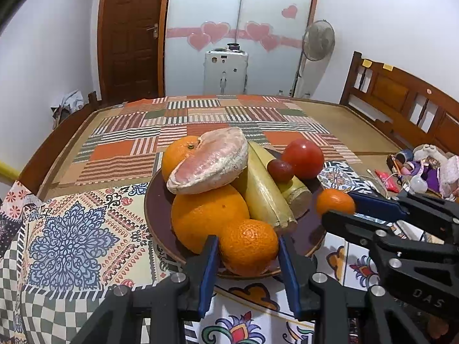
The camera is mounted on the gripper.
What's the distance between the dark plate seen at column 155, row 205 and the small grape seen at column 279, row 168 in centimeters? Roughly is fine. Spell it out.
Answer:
thirteen centimetres
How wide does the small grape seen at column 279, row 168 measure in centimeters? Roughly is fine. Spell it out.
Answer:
two centimetres
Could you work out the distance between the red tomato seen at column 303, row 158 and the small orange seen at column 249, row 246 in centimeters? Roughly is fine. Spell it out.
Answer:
fourteen centimetres
